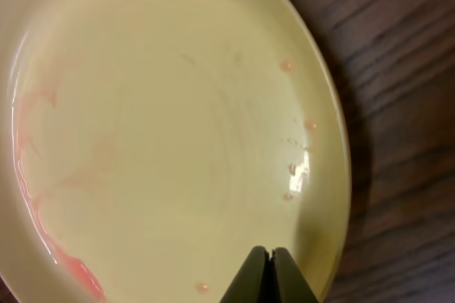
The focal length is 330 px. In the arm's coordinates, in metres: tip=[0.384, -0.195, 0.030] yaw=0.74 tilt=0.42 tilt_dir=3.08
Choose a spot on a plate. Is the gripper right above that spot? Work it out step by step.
Plate: pixel (152, 118)
Going straight down, the gripper lands at: (288, 232)
Gap right in the image ≈ -0.059 m
Gap up in the image ≈ 0.040 m
Image right, in the arm's axes = (cos(yaw), sin(yaw)) = (cos(0.74), sin(0.74)) = (0.738, 0.674)
Image up, in the arm's axes = (-sin(yaw), cos(yaw)) = (-0.674, 0.738)
Move = gap right · image right + gap up · image up = -0.059 · (0.738, 0.674) + 0.040 · (-0.674, 0.738) = (-0.071, -0.010) m
New position = tip + move = (0.384, -0.195) + (-0.071, -0.010) = (0.313, -0.205) m
Distance to move = √((-0.071)² + (-0.010)²) = 0.072 m
Lined up (within 0.02 m)? 0.072 ≥ 0.02, so no
